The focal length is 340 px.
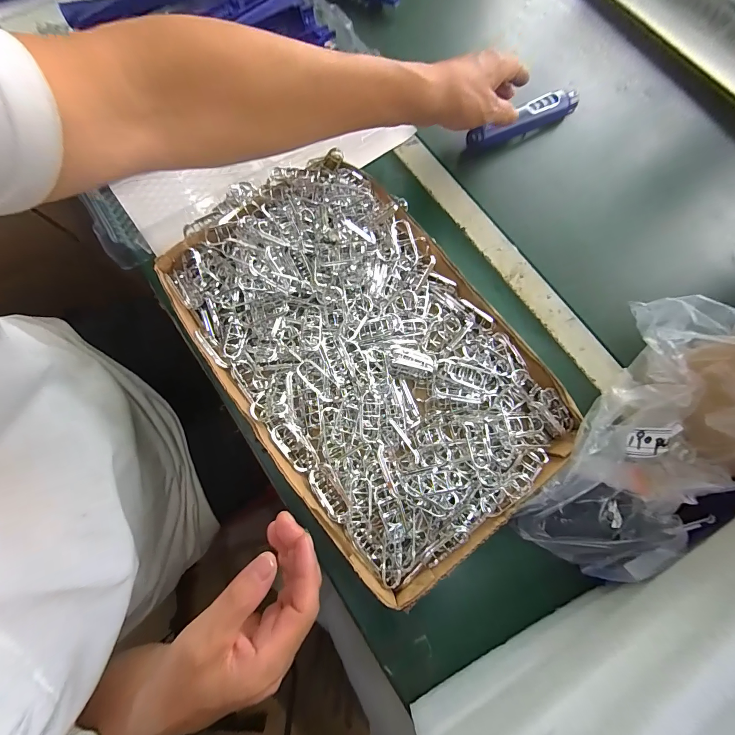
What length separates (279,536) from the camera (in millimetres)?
264

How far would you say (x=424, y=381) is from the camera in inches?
14.24

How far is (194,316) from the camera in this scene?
35.8 cm

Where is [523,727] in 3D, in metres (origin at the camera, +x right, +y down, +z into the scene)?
(0.105, 0.244, 0.229)

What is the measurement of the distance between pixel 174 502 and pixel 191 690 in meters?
0.246

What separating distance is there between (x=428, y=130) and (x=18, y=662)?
0.635 metres

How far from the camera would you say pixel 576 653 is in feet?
0.844

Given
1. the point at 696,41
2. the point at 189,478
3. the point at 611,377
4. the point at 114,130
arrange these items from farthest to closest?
the point at 696,41 > the point at 189,478 > the point at 611,377 > the point at 114,130

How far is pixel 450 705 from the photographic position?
10.93 inches

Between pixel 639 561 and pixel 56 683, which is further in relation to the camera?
pixel 639 561

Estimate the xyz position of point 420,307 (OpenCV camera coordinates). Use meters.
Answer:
(0.057, -0.066, 0.369)

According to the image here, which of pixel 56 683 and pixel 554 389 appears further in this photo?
pixel 554 389

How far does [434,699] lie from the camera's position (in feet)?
0.955

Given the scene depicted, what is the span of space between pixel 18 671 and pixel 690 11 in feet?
3.603

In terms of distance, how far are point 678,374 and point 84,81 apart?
48.6cm

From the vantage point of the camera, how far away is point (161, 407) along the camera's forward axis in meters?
0.479

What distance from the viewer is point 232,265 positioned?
1.183 ft

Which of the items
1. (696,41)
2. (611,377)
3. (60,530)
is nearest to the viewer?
(60,530)

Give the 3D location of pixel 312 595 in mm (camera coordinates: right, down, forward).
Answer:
(-38, 159, 235)

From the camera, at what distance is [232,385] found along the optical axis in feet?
1.098

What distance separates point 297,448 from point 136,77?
301mm

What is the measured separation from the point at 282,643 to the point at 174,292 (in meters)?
0.326

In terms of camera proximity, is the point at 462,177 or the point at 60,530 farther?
the point at 462,177
